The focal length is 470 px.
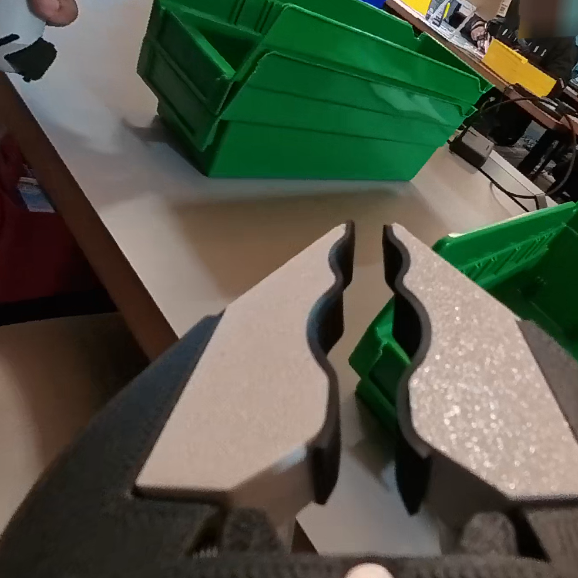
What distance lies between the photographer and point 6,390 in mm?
309

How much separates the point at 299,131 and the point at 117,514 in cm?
31.8

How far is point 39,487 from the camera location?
7.3cm

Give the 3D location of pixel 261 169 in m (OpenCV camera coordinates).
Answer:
(-0.017, -0.092, 0.363)

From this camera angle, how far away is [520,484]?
61 millimetres

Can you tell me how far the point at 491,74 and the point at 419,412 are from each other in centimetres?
206.2

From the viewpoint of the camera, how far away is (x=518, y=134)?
199.7 cm

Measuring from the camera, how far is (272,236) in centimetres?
32.7

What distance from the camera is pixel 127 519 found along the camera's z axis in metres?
0.067

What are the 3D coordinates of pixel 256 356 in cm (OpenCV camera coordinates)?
(-0.5, 1.2, 8.8)

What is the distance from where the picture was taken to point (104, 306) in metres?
0.638

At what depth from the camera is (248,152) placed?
33.9 centimetres

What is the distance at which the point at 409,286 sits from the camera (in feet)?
0.332

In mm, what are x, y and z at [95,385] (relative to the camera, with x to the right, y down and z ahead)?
(-117, 59, 331)
